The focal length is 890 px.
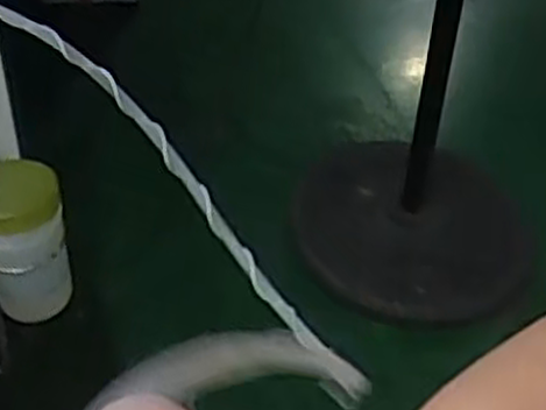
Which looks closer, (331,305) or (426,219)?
(331,305)

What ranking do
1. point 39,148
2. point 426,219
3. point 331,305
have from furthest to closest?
point 426,219, point 331,305, point 39,148

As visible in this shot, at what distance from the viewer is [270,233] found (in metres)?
1.574

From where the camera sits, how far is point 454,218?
1.731 meters

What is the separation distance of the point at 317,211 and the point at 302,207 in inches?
1.10

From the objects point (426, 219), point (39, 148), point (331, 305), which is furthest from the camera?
point (426, 219)

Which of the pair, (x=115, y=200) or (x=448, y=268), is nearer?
(x=115, y=200)

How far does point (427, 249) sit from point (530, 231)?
25.8 centimetres

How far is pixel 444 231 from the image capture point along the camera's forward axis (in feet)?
5.608

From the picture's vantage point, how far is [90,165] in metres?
1.315

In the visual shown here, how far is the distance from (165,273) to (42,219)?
748mm

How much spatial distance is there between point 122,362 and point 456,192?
27.71 inches

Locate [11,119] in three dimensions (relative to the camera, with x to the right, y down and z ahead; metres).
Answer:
(-0.330, -0.107, 1.106)

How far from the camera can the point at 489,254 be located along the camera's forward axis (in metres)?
1.738

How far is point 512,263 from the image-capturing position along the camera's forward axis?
5.760 ft

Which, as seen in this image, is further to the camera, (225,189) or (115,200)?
(225,189)

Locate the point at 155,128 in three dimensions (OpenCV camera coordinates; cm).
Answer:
(-7.0, -4.5, 52.5)

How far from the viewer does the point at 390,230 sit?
65.91 inches

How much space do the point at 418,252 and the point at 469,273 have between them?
4.17 inches

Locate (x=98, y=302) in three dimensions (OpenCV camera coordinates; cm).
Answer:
(-28.7, 15.7, 148.3)

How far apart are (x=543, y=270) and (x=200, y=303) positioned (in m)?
0.663

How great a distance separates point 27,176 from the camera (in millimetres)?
741

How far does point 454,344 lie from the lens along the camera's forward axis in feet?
5.192
